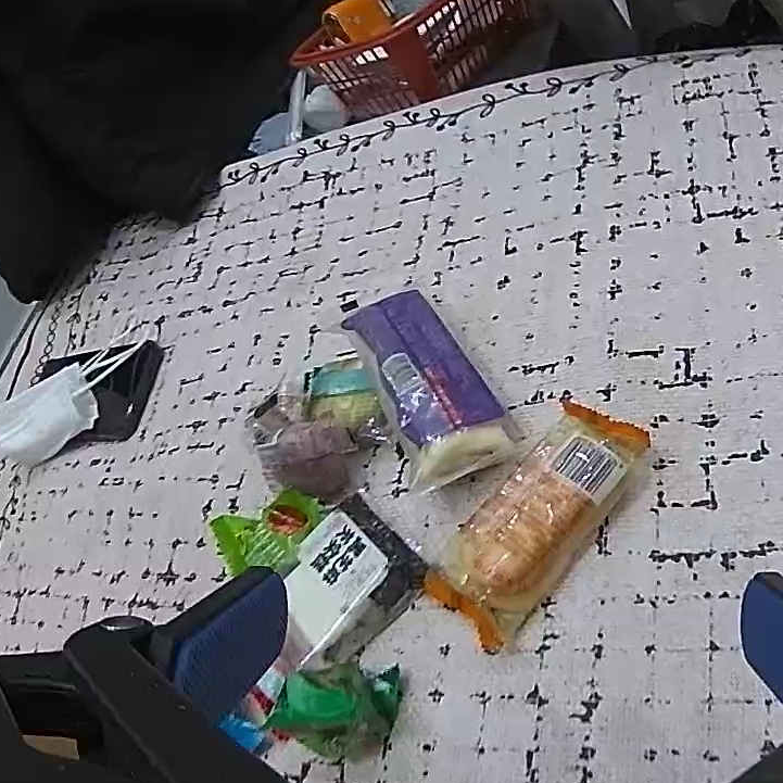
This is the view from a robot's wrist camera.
To give the purple packet at pixel (436, 396) more sideways clearance from the black phone, which way should the purple packet at pixel (436, 396) be slid in the image, right or left? Answer: Right
Which direction, right or left as seen in the image, should the purple packet at pixel (436, 396) be nudged to get it farther from the black phone? Answer: Right
